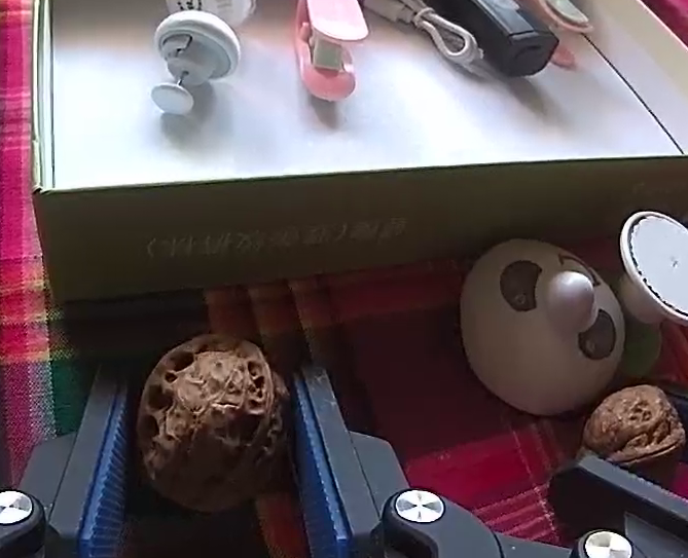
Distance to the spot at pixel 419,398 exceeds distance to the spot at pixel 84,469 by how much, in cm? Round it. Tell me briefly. The gap is 6 centimetres.
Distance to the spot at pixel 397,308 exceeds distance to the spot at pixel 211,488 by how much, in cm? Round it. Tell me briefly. The gap is 5 centimetres.
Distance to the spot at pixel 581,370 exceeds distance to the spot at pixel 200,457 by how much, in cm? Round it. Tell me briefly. The gap is 4 centimetres.
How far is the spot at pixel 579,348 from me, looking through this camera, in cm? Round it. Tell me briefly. 14 centimetres, roughly.
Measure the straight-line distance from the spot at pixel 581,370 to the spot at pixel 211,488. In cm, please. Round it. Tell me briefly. Roughly 9 centimetres in a straight line.
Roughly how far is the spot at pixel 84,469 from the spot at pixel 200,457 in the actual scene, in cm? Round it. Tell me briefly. roughly 2 centimetres
